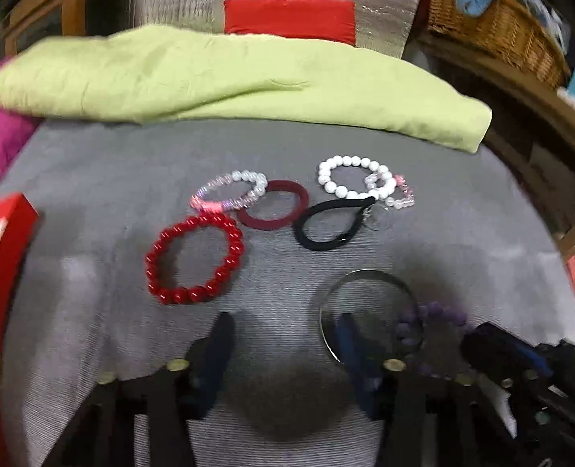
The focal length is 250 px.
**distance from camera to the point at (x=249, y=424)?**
8.5 cm, roughly.

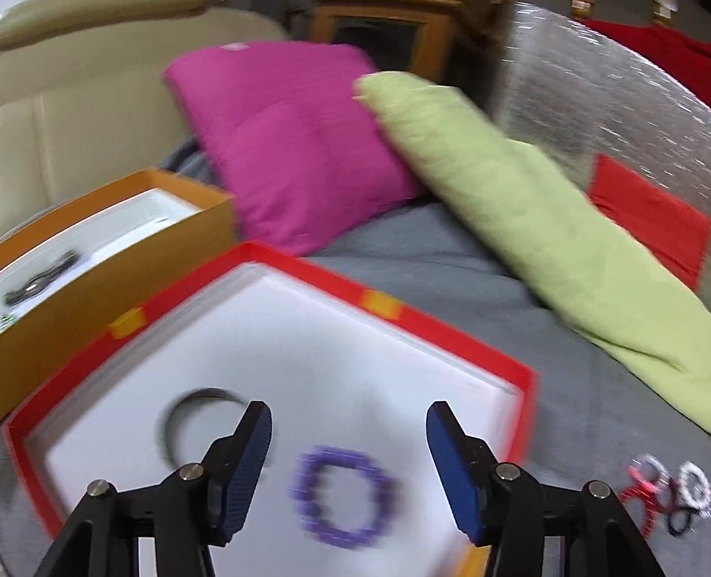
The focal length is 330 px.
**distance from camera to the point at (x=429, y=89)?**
35.6 cm, roughly.

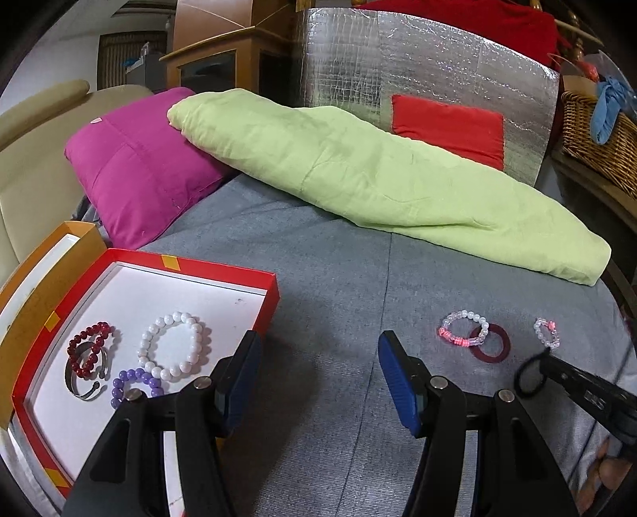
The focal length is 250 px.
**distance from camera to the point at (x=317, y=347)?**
19.6 cm, roughly.

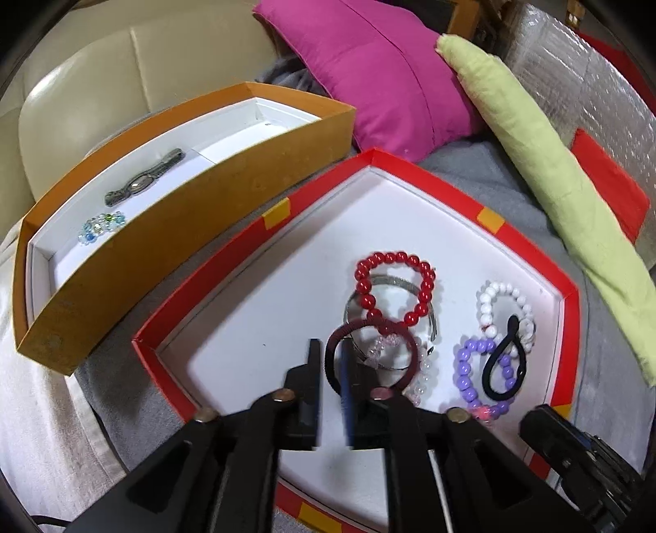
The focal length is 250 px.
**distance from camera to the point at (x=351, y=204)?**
21.1 cm, roughly.

